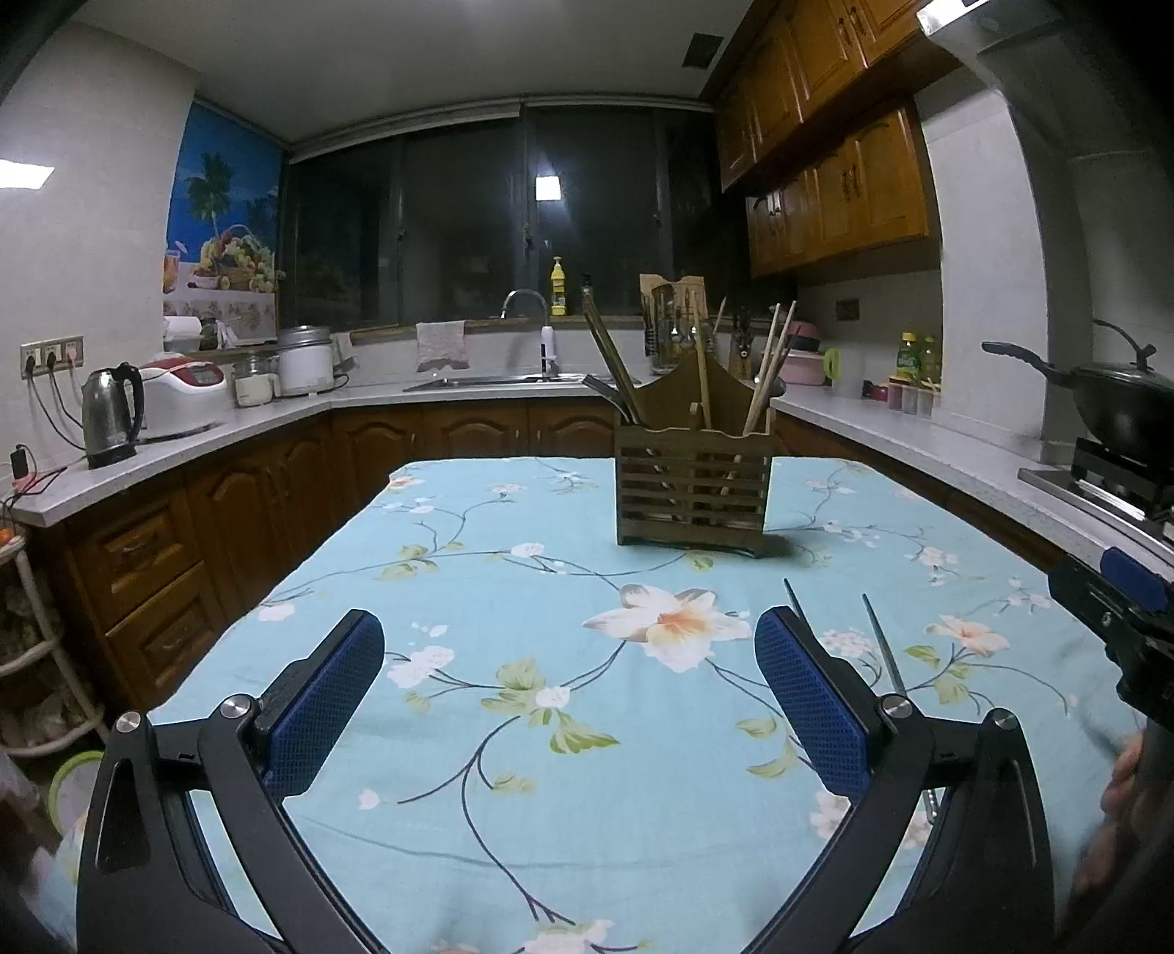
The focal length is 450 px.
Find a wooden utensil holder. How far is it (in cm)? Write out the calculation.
Location: (687, 488)
Endpoints: (615, 485), (767, 495)
Span in pixels = sqrt((767 - 615)**2 + (495 - 485)**2) = 152 px
Physical span ~ 14.2 cm
Depth = focal length * physical span / span in pixels = 450 * 14.2 / 152 = 42.0 cm
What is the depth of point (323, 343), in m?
1.658
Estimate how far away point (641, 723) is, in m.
0.215
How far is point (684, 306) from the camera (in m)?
1.647
